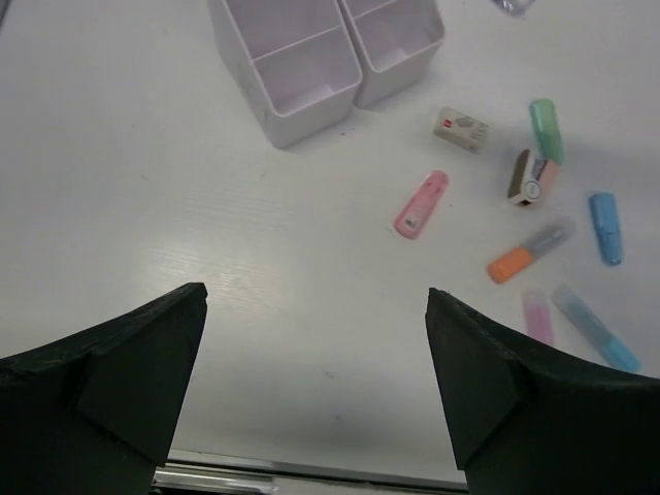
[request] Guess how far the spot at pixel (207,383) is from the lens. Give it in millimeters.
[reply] Somewhere near 375mm.
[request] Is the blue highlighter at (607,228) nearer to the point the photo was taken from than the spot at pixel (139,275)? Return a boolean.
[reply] False
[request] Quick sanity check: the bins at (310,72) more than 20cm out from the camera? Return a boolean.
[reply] True
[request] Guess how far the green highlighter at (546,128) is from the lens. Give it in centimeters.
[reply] Depth: 47.3cm.
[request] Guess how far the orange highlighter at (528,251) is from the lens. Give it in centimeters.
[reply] Around 43.6cm.
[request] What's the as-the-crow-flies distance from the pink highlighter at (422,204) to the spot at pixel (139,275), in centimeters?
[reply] Around 29.2cm, point to point.
